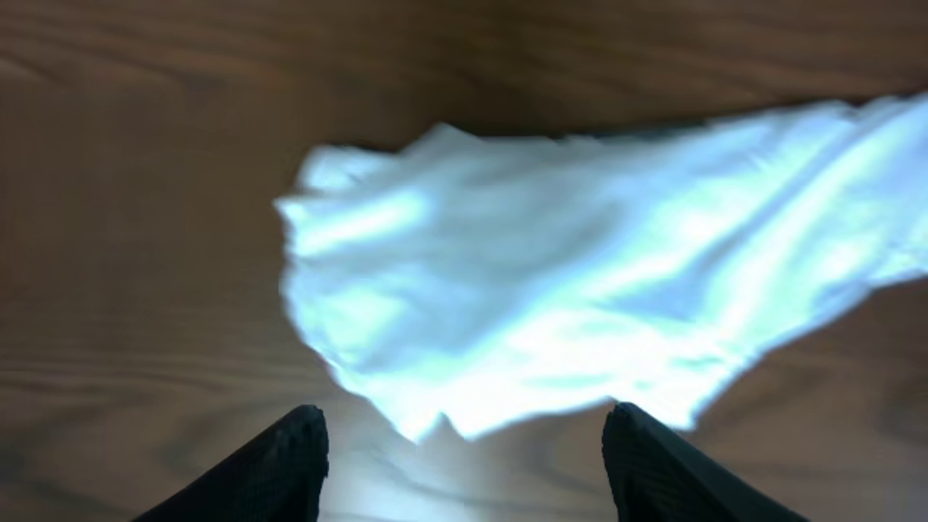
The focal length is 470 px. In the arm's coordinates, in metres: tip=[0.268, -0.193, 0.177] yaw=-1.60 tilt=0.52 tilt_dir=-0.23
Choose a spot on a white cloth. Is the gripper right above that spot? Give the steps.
White cloth: pixel (532, 276)
Going straight down, the gripper lands at: (430, 334)
Error right in the image ≈ 0.056 m
Error up in the image ≈ 0.035 m
Image right, in the arm's axes = (cos(yaw), sin(yaw)) = (cos(-1.60), sin(-1.60)) = (-0.029, -1.000)
Image up, in the arm's axes = (-sin(yaw), cos(yaw)) = (1.000, -0.029)
Move = error right × image right + error up × image up = 0.056 × (-0.029, -1.000) + 0.035 × (1.000, -0.029) = (0.033, -0.057) m
Target = tip + move = (0.268, -0.193) + (0.033, -0.057) = (0.301, -0.250) m
Length of the move = √(0.033² + (-0.057)²) = 0.066 m
Lined up (within 0.02 m)? 0.066 ≥ 0.02, so no
